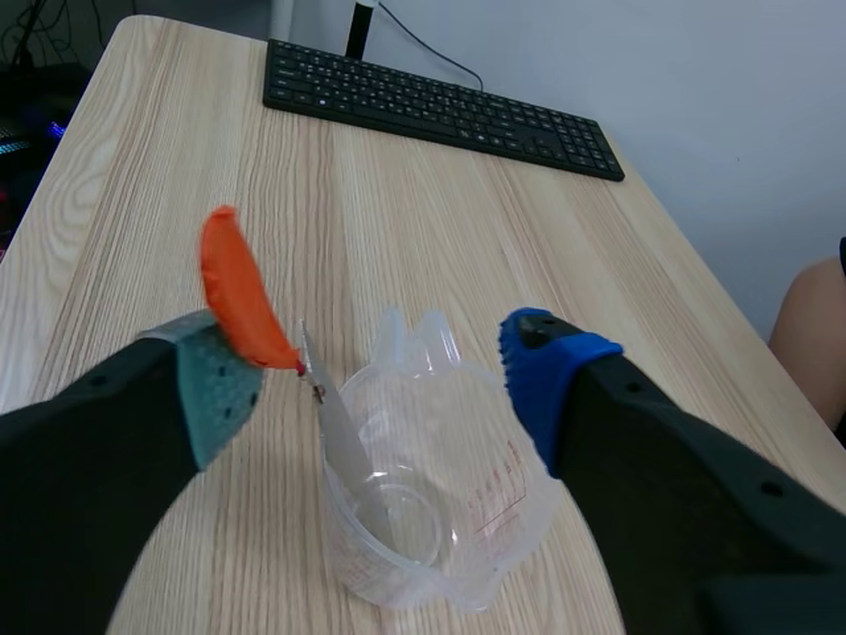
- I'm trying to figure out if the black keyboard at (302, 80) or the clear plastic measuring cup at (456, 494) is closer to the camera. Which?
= clear plastic measuring cup
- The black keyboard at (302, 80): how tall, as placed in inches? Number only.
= 0.8
